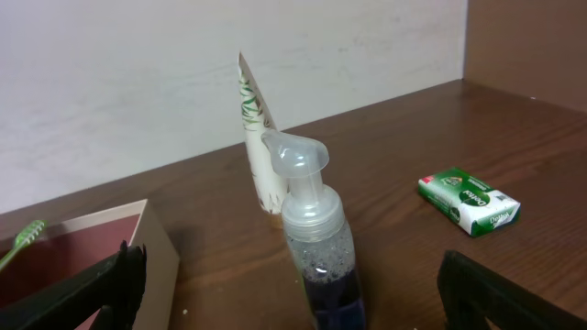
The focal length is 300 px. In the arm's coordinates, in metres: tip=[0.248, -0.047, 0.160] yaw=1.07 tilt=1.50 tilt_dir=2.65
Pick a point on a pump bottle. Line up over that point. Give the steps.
Pump bottle: at (311, 230)
Where the gripper would land: below the picture
Error right in the picture: about 0.000 m
Error up in the picture: about 0.072 m
Picture right, in the arm's axes = (cos(yaw), sin(yaw)) = (cos(1.07), sin(1.07)) = (0.480, 0.877)
Picture up, in the arm's axes = (-sin(yaw), cos(yaw)) = (-0.877, 0.480)
Move = error right * picture right + error up * picture up = 0.000 * (0.480, 0.877) + 0.072 * (-0.877, 0.480) = (-0.063, 0.035) m
Goal = tip + move = (0.248, -0.047) + (-0.063, 0.035) = (0.185, -0.012) m
Distance to move = sqrt((-0.063)^2 + 0.035^2) = 0.072 m
Lined up to begin with (within 0.02 m)? 0.072 >= 0.02, so no
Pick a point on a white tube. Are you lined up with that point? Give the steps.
White tube: at (257, 146)
Where the gripper would land: below the picture
Error right in the picture: about -0.050 m
Error up in the picture: about 0.221 m
Picture right, in the arm's axes = (cos(yaw), sin(yaw)) = (cos(1.07), sin(1.07)) = (0.480, 0.877)
Picture up, in the arm's axes = (-sin(yaw), cos(yaw)) = (-0.877, 0.480)
Move = error right * picture right + error up * picture up = -0.050 * (0.480, 0.877) + 0.221 * (-0.877, 0.480) = (-0.218, 0.062) m
Goal = tip + move = (0.248, -0.047) + (-0.218, 0.062) = (0.030, 0.015) m
Distance to move = sqrt((-0.218)^2 + 0.062^2) = 0.227 m
Lined up (within 0.02 m)? 0.227 >= 0.02, so no
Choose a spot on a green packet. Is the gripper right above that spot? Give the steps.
Green packet: at (470, 203)
Where the gripper would land: below the picture
Error right in the picture: about 0.150 m
Error up in the picture: about 0.179 m
Picture right, in the arm's axes = (cos(yaw), sin(yaw)) = (cos(1.07), sin(1.07)) = (0.480, 0.877)
Picture up, in the arm's axes = (-sin(yaw), cos(yaw)) = (-0.877, 0.480)
Move = error right * picture right + error up * picture up = 0.150 * (0.480, 0.877) + 0.179 * (-0.877, 0.480) = (-0.085, 0.217) m
Goal = tip + move = (0.248, -0.047) + (-0.085, 0.217) = (0.163, 0.170) m
Distance to move = sqrt((-0.085)^2 + 0.217^2) = 0.233 m
Lined up (within 0.02 m)? 0.233 >= 0.02, so no
